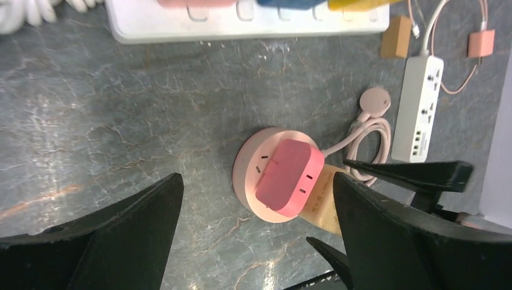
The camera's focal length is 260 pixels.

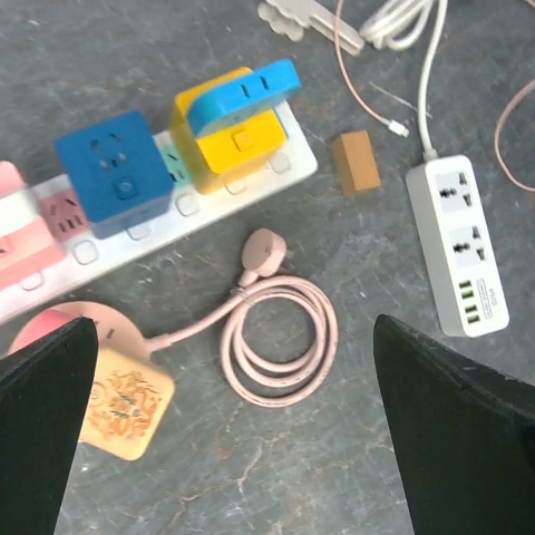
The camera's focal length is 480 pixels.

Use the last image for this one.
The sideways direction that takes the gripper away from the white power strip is left.
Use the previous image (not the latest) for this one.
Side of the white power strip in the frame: right.
